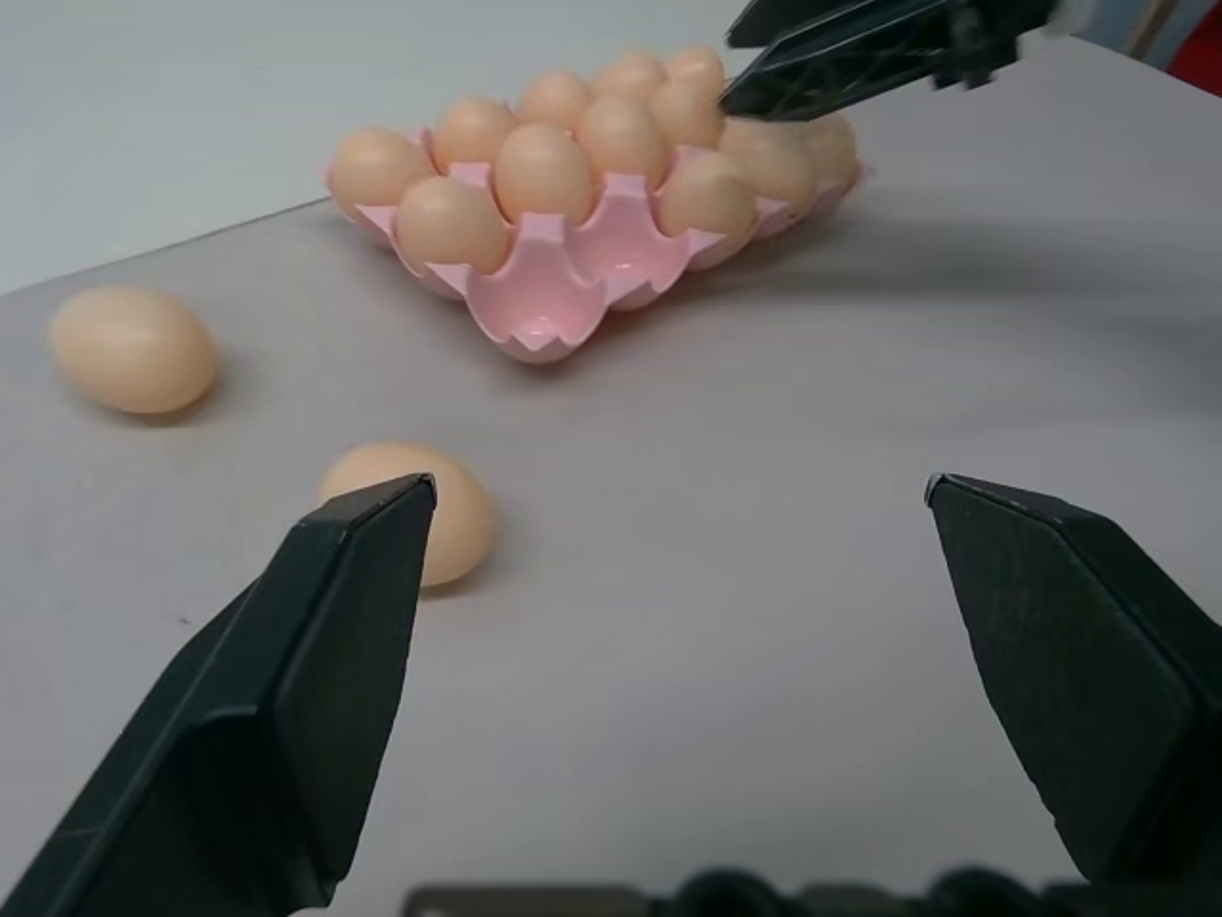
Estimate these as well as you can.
object width the corner egg at pixel x=541, y=170 = 4 centimeters
the corner egg at pixel x=541, y=170 depth from viewpoint = 29 centimeters
the egg carton depth = 29 centimeters
